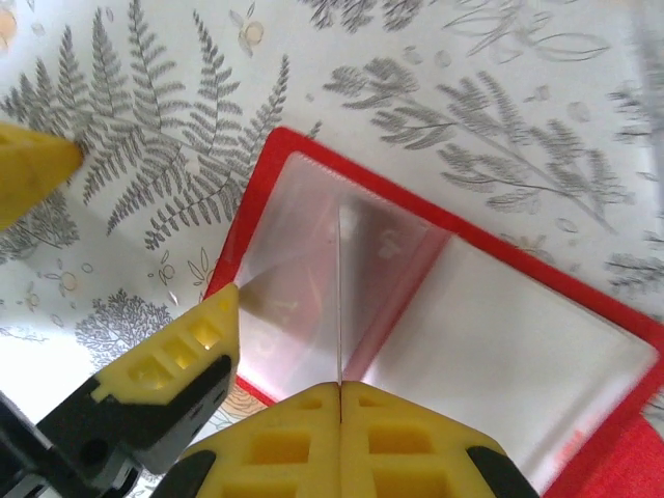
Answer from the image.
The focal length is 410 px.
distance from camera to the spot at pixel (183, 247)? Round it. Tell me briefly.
Somewhere near 18cm.
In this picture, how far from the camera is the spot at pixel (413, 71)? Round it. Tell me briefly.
Estimated at 14cm.
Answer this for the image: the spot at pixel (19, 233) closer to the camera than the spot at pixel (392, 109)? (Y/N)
N
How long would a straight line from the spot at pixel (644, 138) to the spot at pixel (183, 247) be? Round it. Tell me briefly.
~17cm
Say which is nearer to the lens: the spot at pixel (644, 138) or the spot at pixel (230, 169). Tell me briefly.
That's the spot at pixel (644, 138).
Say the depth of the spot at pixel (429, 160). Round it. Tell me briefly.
I'd estimate 14cm.
